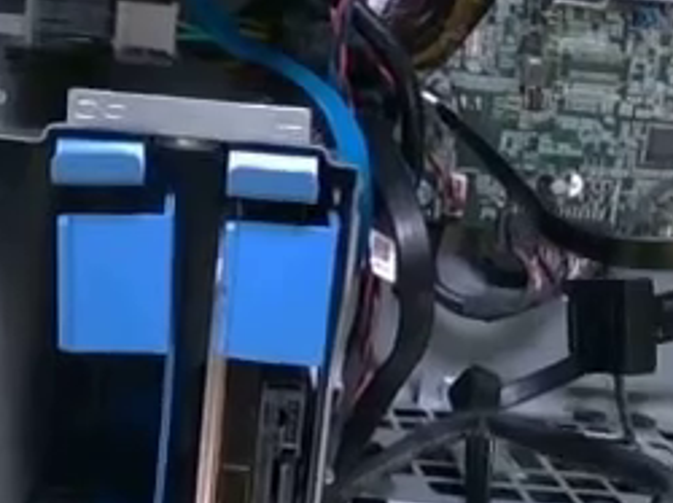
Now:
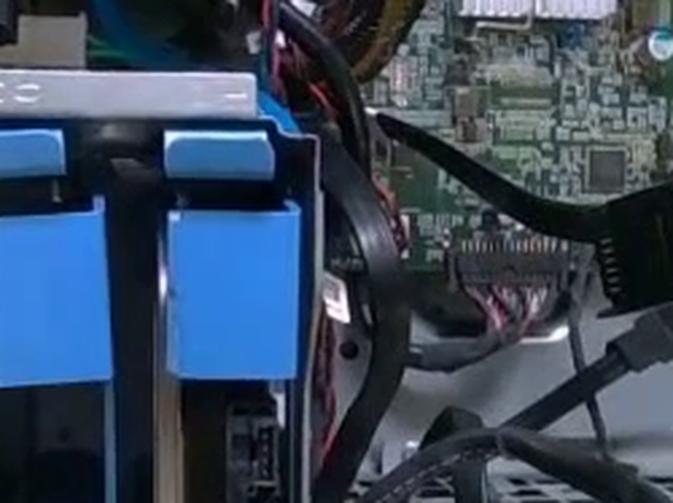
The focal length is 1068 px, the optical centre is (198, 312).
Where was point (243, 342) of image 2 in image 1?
[279, 336]
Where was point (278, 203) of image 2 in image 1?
[322, 216]
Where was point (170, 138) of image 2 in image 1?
[233, 161]
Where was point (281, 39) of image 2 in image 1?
[351, 36]
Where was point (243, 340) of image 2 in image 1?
[279, 333]
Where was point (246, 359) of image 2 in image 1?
[280, 348]
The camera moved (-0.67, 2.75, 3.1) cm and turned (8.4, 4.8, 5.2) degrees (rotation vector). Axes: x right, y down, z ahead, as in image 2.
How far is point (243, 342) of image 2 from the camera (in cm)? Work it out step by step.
Same point in image 1: (279, 336)
Lens distortion: small
Corrected for the turn = (279, 336) rotated by (-8.4, -4.8, -5.2) degrees = (199, 490)
Parallax in y = 490 - 342 = 148 px
Pixels from centre = 490 - 312 = 178 px
Depth = (focal length · move down - pixels from centre · move ahead) / parallax = (1068 · 2.75 - 178 · 3.1) / 148 = (2937 - 551.8) / 148 = 2385.2 / 148 = 16.1 cm
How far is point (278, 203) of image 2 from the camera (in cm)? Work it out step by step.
Same point in image 1: (322, 216)
Lens distortion: small
Corrected for the turn = (322, 216) rotated by (-8.4, -4.8, -5.2) degrees = (230, 366)
Parallax in y = 366 - 203 = 163 px
Pixels from centre = 366 - 312 = 54 px
Depth = (focal length · move down - pixels from centre · move ahead) / parallax = (1068 · 2.75 - 54 · 3.1) / 163 = (2937 - 167.4) / 163 = 2769.6 / 163 = 17.0 cm
